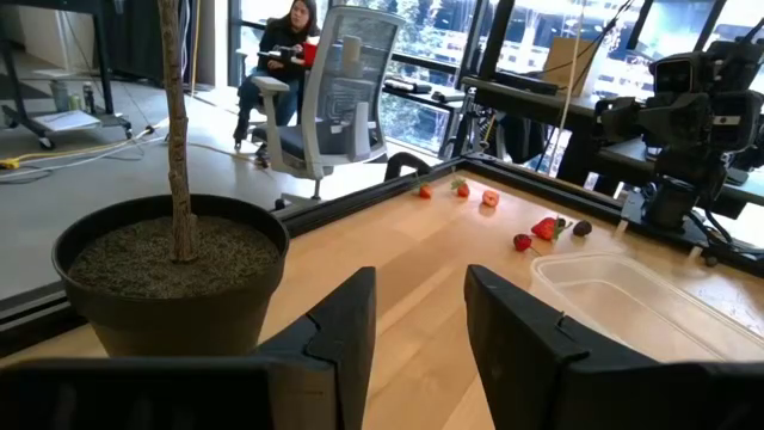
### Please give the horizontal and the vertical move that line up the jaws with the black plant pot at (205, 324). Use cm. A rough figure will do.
11cm to the left and 7cm down.

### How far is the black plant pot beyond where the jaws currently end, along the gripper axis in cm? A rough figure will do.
About 8cm.

